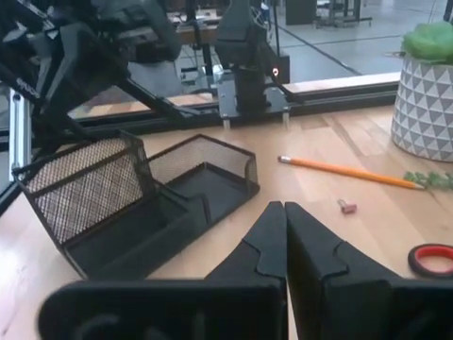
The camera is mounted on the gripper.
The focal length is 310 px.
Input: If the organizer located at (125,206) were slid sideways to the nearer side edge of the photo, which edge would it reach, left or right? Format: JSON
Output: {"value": "left"}
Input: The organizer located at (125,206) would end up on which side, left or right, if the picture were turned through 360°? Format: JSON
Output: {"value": "left"}
